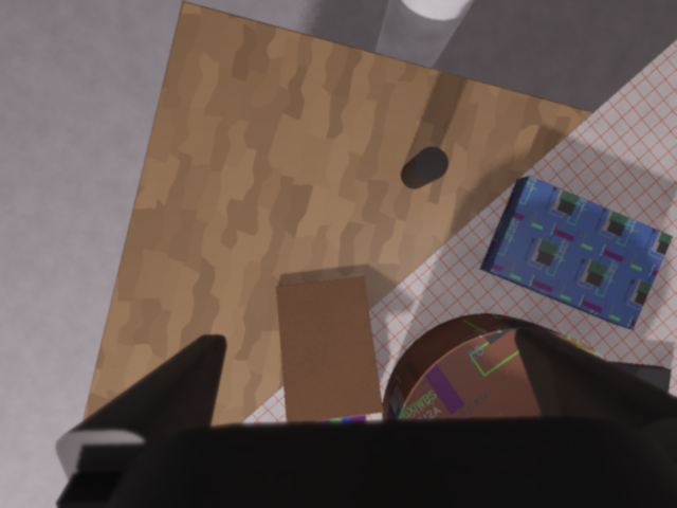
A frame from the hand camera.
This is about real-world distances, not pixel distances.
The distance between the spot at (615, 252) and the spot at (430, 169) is 207 millimetres.
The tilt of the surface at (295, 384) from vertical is 68°.
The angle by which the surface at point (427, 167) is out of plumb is 90°.
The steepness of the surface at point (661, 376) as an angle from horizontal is 0°.
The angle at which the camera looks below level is 87°.
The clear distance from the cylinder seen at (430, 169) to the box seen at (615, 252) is 83 millimetres.
